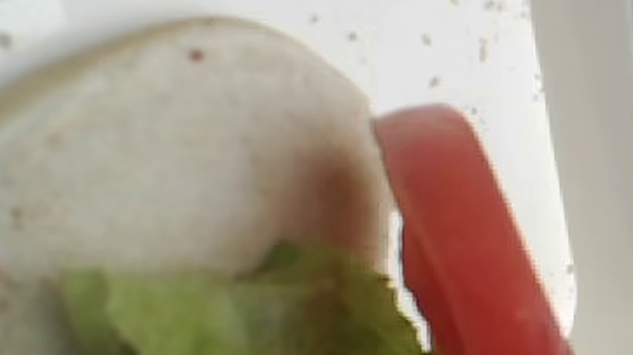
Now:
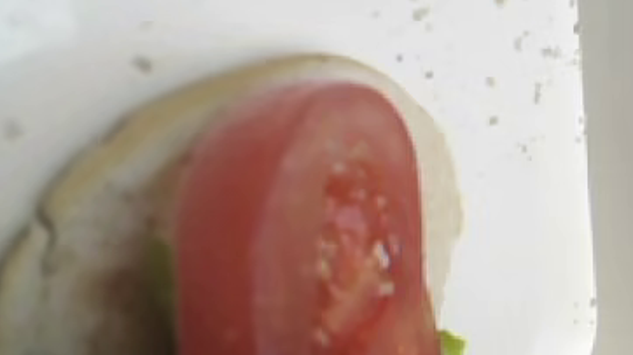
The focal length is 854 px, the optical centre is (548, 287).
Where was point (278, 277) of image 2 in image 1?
moved
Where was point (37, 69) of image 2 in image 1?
out of view
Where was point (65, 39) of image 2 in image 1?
out of view
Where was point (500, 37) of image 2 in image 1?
out of view
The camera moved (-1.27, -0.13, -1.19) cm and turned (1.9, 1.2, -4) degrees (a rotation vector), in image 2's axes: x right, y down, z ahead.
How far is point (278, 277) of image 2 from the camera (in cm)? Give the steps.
Same point in image 1: it moved, so can't triangulate
Depth by eye ≈ 10.0 cm
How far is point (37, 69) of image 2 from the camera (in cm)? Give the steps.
Same point in image 1: out of view, so can't triangulate
Depth by eye ≈ 11.0 cm
